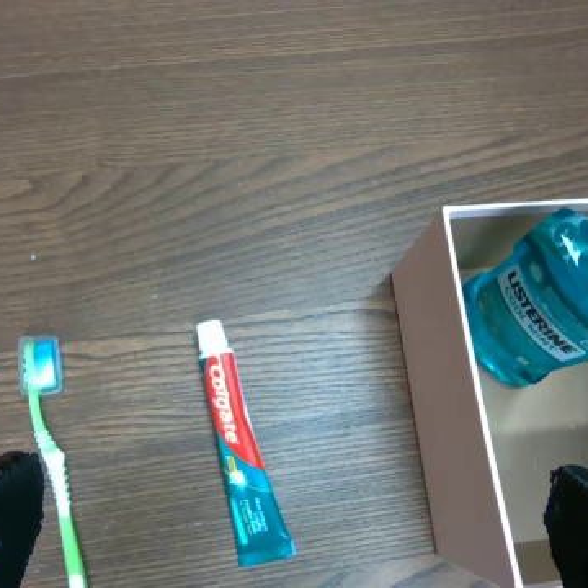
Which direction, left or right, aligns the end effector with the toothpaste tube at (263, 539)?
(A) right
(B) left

B

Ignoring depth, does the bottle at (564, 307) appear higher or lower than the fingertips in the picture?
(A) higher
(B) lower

A

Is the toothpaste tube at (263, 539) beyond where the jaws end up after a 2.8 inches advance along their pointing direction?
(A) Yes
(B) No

A

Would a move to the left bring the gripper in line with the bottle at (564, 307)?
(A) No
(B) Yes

A

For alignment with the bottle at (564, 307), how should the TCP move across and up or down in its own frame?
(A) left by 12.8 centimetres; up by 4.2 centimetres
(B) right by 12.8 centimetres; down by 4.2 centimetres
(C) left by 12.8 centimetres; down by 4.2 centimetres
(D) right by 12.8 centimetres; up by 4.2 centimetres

B

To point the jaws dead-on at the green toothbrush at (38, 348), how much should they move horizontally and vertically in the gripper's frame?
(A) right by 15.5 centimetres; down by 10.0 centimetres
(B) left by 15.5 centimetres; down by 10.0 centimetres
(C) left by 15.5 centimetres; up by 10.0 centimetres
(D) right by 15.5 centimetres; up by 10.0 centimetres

B

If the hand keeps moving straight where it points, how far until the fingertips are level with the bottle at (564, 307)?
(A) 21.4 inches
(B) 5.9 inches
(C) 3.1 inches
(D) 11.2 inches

B

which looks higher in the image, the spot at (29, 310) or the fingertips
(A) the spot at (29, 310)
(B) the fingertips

A

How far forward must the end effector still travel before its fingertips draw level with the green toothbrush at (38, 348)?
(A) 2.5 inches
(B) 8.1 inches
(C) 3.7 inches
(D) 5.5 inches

B

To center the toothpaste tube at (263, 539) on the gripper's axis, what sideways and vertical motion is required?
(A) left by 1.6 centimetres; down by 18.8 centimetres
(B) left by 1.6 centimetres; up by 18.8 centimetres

A

